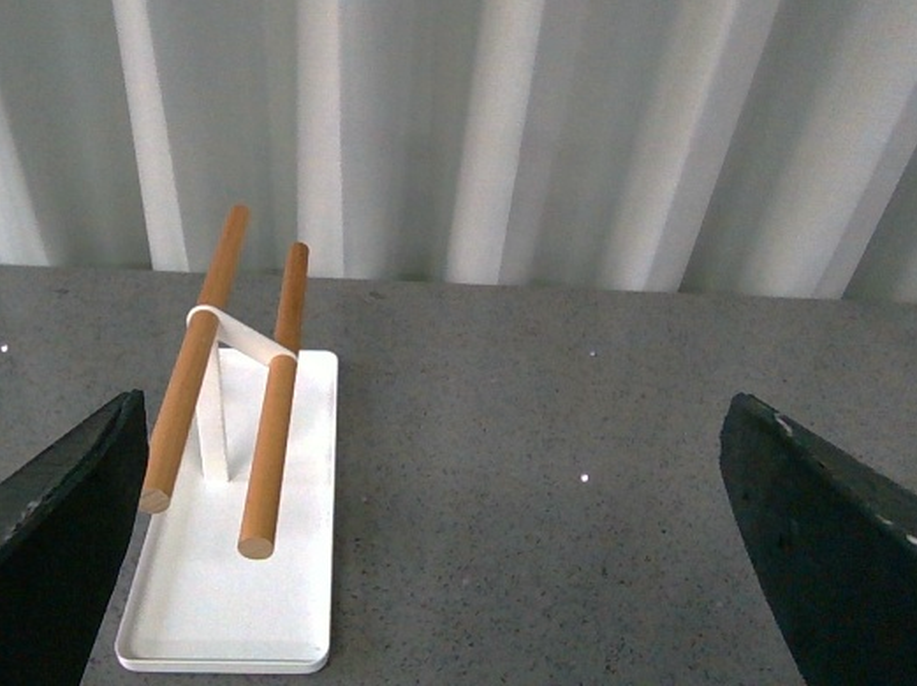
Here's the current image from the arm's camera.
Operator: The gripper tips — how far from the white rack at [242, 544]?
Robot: 21.5 cm
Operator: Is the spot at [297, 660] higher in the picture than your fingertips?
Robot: no
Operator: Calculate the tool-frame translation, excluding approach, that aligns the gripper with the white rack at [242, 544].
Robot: left: 5.9 cm, down: 17.1 cm
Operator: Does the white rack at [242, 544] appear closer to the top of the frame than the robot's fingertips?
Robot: no
